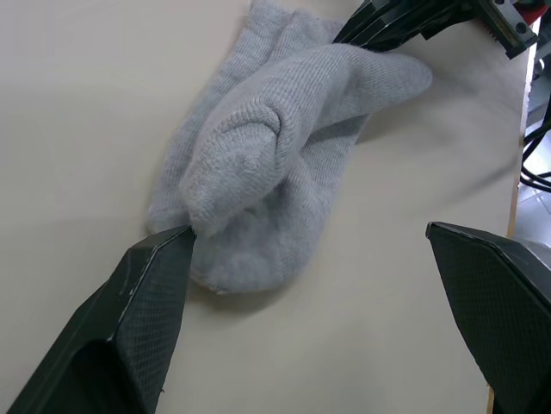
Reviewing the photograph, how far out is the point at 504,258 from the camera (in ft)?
0.224

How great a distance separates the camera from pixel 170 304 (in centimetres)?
7.7

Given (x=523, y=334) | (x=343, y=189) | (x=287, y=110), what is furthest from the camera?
(x=343, y=189)

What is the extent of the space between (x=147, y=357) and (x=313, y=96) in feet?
0.309

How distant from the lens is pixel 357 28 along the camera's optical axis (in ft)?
0.563

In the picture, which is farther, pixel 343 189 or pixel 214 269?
pixel 343 189

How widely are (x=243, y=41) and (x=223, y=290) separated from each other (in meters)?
0.124

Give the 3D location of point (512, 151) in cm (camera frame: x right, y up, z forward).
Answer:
(15.5, 3.6, 21.8)

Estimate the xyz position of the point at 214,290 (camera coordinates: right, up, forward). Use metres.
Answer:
(-0.020, -0.027, 0.109)

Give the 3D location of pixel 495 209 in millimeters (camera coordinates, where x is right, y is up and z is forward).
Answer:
(125, -2, 191)

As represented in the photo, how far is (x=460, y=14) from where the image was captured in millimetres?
186

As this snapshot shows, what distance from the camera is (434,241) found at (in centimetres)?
9.8

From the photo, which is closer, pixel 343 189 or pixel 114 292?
pixel 114 292

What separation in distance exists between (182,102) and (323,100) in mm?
59

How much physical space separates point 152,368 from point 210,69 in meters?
0.132

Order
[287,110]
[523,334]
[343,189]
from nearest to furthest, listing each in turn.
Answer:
1. [523,334]
2. [287,110]
3. [343,189]

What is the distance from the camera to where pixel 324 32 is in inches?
7.51

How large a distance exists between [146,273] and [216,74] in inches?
4.59

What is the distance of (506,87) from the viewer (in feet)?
0.818

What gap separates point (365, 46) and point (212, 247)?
13.4 cm

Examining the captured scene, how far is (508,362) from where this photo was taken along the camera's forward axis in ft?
0.216

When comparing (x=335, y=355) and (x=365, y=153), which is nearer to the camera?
(x=335, y=355)

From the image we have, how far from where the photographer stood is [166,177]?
4.65 inches
